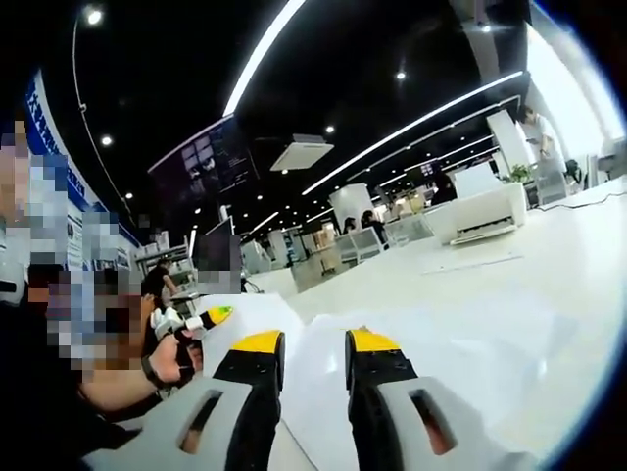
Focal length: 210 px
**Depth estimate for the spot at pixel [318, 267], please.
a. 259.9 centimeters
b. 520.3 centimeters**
b

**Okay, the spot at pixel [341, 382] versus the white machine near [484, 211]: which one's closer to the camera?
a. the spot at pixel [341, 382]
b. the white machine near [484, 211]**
a

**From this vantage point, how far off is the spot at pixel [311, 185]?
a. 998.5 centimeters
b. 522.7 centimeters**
b

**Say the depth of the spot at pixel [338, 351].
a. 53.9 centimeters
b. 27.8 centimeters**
b

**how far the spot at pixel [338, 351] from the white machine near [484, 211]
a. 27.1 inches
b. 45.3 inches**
a

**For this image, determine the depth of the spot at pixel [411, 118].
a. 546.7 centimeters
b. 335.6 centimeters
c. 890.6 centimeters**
b

